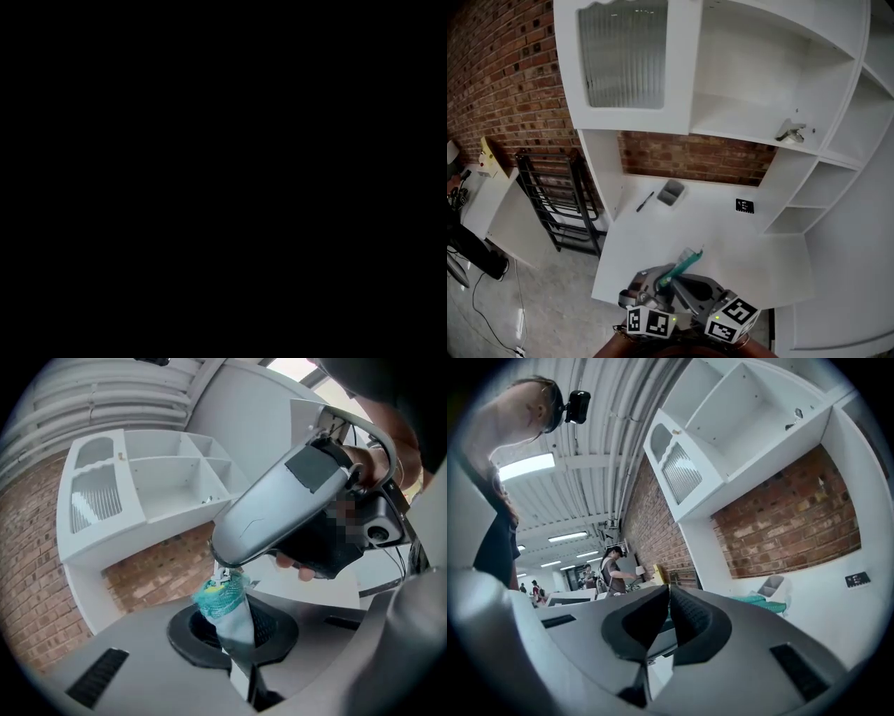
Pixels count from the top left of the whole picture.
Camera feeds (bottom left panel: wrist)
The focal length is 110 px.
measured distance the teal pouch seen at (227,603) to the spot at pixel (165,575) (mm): 607
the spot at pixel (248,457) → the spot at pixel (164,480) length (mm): 691
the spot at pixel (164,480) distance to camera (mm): 557
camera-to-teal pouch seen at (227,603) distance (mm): 54
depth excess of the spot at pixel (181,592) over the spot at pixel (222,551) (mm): 486
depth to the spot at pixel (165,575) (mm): 538
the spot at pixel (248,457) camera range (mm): 773
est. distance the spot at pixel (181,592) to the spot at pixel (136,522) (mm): 450
